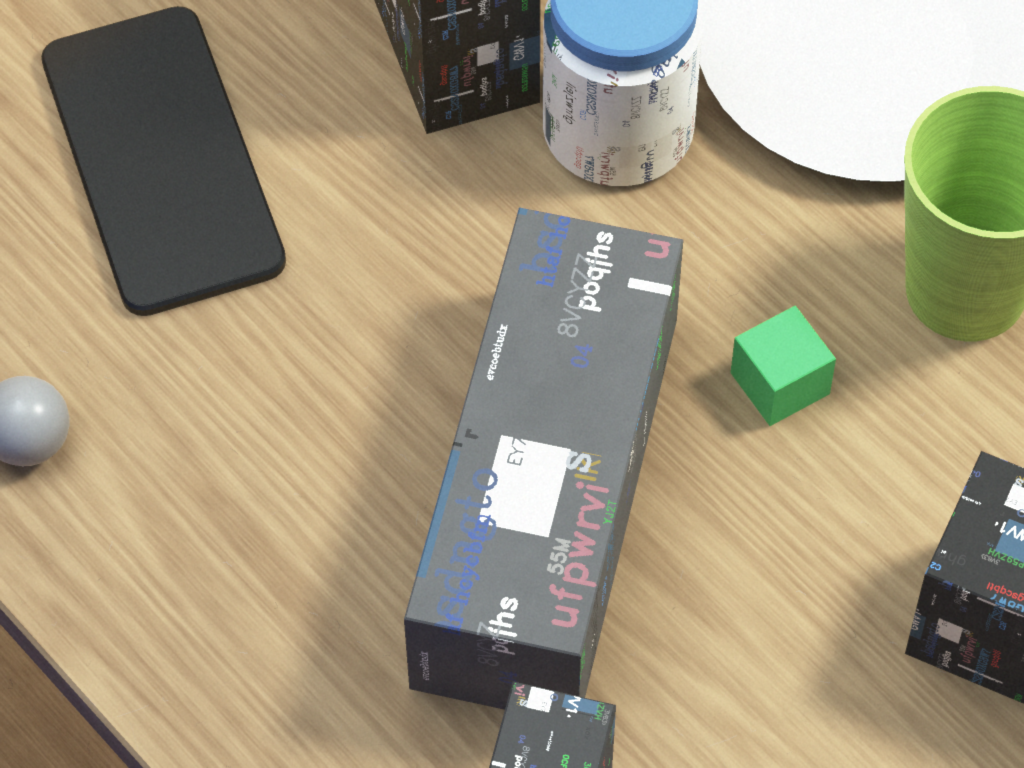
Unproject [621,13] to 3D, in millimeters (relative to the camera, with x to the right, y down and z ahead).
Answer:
(48, -163, 1358)

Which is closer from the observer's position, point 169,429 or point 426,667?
point 426,667

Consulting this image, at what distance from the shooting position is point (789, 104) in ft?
4.771

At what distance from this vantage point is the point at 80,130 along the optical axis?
144.6 centimetres

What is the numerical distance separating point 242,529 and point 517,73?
25.6cm

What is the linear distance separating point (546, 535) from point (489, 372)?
81 millimetres

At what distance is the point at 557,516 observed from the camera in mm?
1273

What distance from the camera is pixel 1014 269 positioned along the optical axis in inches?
52.36

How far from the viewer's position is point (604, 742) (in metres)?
1.110

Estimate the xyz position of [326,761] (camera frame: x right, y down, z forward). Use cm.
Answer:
(-7.8, 15.9, 129.4)

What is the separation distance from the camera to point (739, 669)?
131.5 cm

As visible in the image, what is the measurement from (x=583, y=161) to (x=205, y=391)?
20.5cm

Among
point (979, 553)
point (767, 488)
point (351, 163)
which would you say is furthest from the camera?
point (351, 163)

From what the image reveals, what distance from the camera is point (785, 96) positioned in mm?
1458

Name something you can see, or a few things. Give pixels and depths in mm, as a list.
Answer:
- cup [974, 191]: 1391 mm
- phone [162, 161]: 1437 mm

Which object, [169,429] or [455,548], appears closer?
[455,548]

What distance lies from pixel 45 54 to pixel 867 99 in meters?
0.391

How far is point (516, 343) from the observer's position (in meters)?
1.315
